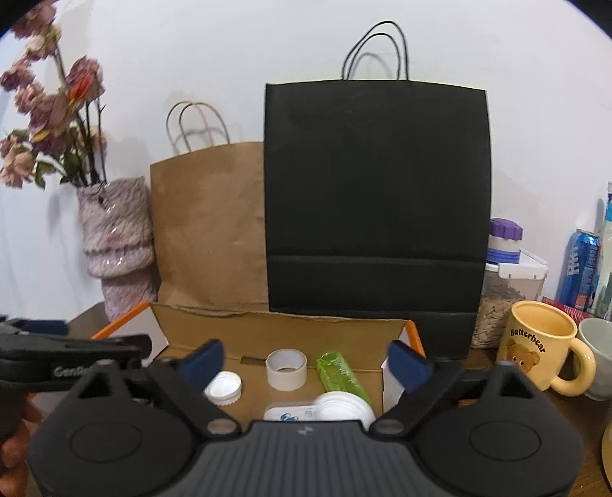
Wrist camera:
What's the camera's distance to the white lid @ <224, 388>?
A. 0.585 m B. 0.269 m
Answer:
B
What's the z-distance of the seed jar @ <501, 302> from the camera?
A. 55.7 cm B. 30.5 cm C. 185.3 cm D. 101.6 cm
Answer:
B
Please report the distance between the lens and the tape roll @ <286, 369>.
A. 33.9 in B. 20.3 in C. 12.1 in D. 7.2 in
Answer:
C
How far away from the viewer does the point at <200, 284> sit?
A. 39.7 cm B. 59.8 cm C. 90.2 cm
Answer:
A
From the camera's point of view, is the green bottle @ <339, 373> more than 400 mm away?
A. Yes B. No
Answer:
B
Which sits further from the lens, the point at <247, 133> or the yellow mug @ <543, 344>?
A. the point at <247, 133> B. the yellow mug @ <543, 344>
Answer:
A
